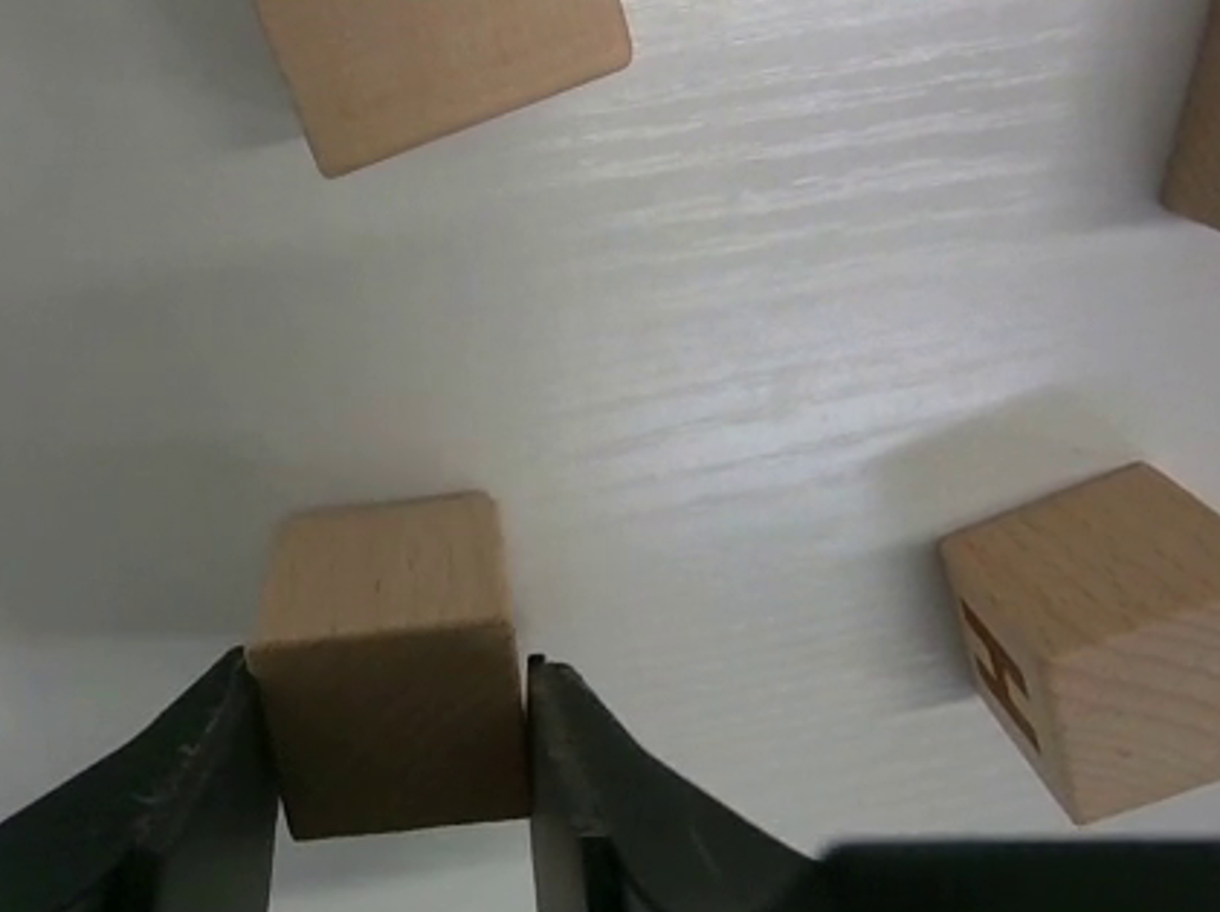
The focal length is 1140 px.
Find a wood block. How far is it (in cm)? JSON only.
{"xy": [1128, 623], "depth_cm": 13.0}
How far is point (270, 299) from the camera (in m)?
0.14
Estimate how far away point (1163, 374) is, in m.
0.14
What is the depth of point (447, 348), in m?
0.14
